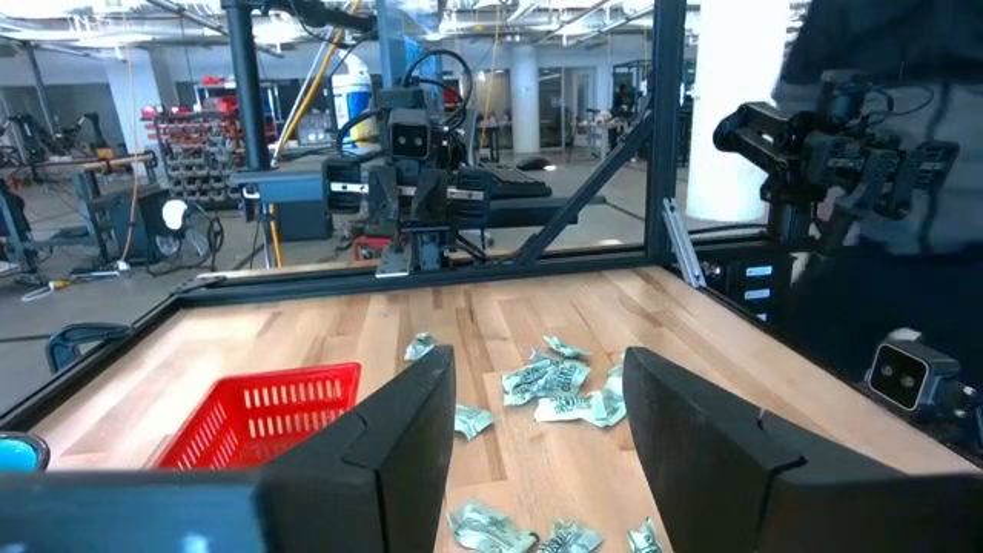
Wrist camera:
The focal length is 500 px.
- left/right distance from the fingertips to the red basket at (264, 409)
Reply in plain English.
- My estimate is 172 mm to the left.
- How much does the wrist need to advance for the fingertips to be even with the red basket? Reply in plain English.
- The red basket is 198 mm ahead.
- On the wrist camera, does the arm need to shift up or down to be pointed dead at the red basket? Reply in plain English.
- Go down.
